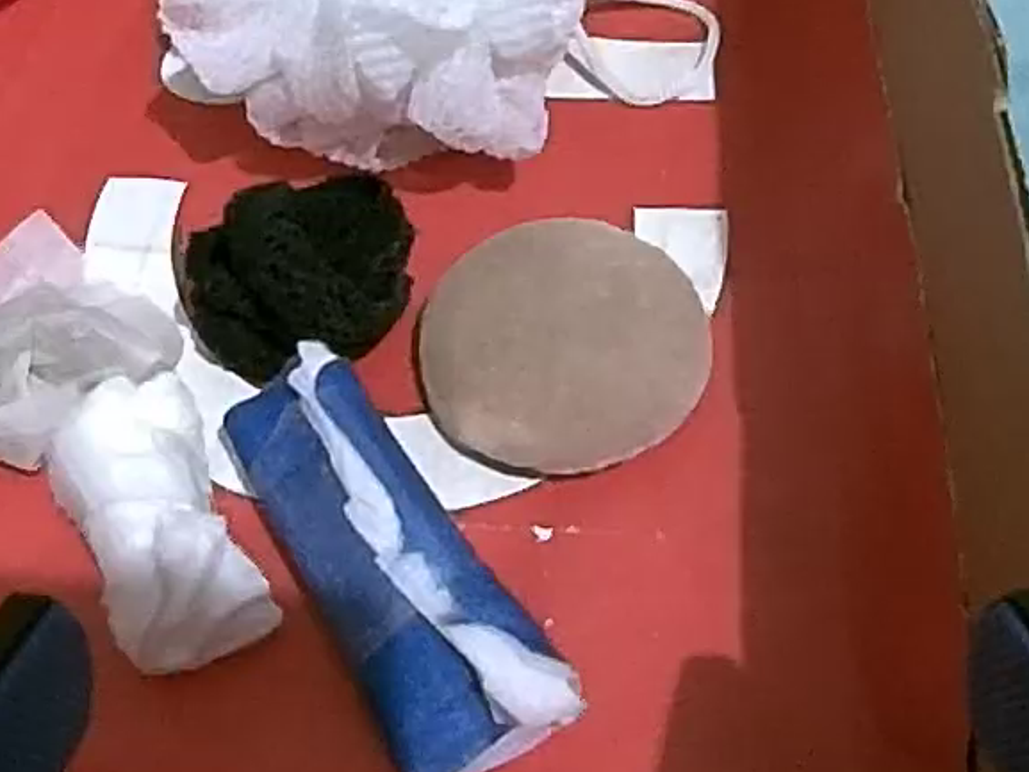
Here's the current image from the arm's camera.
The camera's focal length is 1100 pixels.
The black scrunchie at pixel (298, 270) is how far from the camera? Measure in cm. About 18.5 centimetres.
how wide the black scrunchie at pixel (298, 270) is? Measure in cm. Roughly 2.9 centimetres.
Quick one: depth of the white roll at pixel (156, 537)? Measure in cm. The depth is 16.3 centimetres.
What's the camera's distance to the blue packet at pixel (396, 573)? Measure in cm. I'd say 16.3 centimetres.
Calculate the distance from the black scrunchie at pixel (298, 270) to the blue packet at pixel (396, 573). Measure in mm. About 55 millimetres, straight-line.
